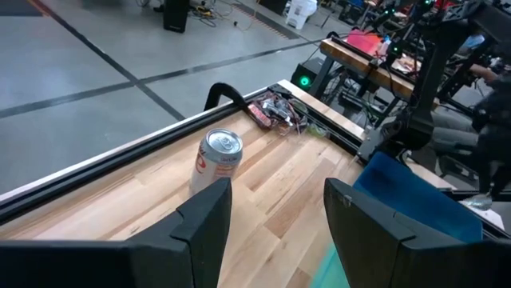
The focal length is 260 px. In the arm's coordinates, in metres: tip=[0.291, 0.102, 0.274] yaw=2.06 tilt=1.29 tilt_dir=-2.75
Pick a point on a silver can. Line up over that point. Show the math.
Silver can: pixel (219, 158)
Spot straight below the gripper: below the picture
Error right in the picture ≈ -0.011 m
Error up in the picture ≈ 0.204 m
Picture right, in the arm's axes = (cos(yaw), sin(yaw)) = (cos(2.06), sin(2.06)) = (-0.470, 0.883)
Picture up, in the arm's axes = (-sin(yaw), cos(yaw)) = (-0.883, -0.470)
Move = error right * picture right + error up * picture up = -0.011 * (-0.470, 0.883) + 0.204 * (-0.883, -0.470) = (-0.175, -0.106) m
Goal = tip + move = (0.291, 0.102) + (-0.175, -0.106) = (0.116, -0.004) m
Length of the move = sqrt((-0.175)^2 + (-0.106)^2) = 0.205 m
Lined up already (within 0.02 m)? 0.205 >= 0.02, so no
